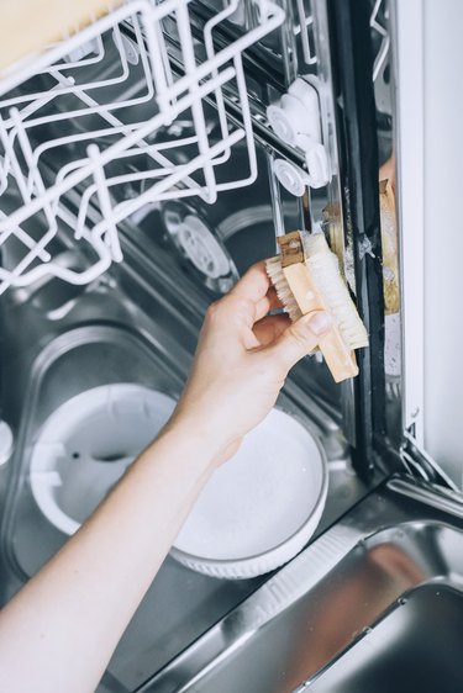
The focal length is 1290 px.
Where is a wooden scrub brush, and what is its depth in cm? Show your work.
Location: (319, 292)
Edges: (288, 233), (357, 374)
Apparent size = sqrt((357 - 288)**2 + (374 - 233)**2) = 157 px
Actual size ~ 12.7 cm
Distance = focal length * actual size / apparent size = 1290 * 12.7 / 157 = 104.4 cm
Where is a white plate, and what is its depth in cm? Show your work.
Location: (257, 503)
Edges: (204, 572), (310, 433)
Apparent size = sqrt((310 - 204)**2 + (572 - 433)**2) = 175 px
Actual size ~ 17.1 cm
Distance = focal length * actual size / apparent size = 1290 * 17.1 / 175 = 126.1 cm
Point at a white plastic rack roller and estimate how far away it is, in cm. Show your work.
Location: (300, 136)
Edges: (295, 79), (303, 194)
Apparent size = sqrt((303 - 295)**2 + (194 - 79)**2) = 115 px
Actual size ~ 8.8 cm
Distance = focal length * actual size / apparent size = 1290 * 8.8 / 115 = 98.7 cm
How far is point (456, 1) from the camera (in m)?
0.910
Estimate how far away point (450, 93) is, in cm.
95.0
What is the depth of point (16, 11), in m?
0.848
